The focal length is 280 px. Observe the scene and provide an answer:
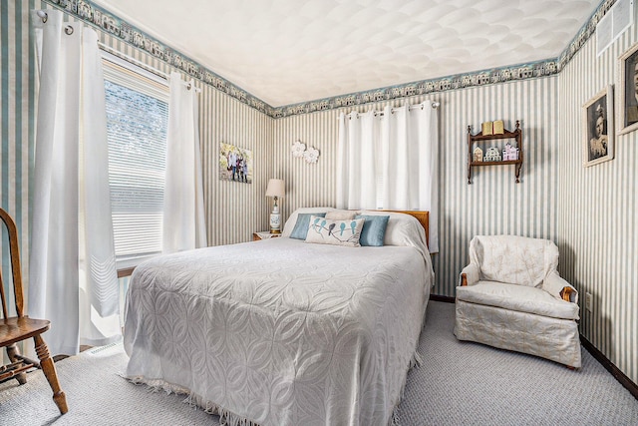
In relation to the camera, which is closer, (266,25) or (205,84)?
(266,25)

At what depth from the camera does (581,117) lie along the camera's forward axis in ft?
7.58

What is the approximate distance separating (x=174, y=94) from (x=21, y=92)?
1.08 metres

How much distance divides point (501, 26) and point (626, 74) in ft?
3.34

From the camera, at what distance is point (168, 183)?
264 cm

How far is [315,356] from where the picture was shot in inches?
44.6

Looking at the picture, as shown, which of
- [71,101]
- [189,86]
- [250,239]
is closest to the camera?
[71,101]

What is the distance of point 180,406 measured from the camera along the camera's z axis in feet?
5.06

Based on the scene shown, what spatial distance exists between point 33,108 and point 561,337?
3.88 m

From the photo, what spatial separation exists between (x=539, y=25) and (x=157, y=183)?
11.9ft

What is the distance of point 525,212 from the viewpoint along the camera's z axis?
9.76 feet

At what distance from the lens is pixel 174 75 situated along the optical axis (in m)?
2.69

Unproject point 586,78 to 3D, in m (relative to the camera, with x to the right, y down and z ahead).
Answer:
(2.14, -1.08, 2.25)

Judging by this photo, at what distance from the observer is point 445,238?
329cm

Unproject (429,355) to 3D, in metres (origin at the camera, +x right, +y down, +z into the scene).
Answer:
(0.81, 1.05, 2.08)

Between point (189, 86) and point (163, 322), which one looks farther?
point (189, 86)

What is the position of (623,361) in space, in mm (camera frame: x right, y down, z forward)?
(1887, 920, 1743)

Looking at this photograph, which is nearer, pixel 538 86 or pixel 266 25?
pixel 266 25

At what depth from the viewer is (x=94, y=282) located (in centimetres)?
208

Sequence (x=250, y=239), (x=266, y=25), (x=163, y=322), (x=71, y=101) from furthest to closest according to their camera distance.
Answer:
(x=250, y=239), (x=266, y=25), (x=71, y=101), (x=163, y=322)

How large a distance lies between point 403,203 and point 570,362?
6.51 ft

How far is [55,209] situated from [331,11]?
249cm

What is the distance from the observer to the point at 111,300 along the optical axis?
84.3 inches
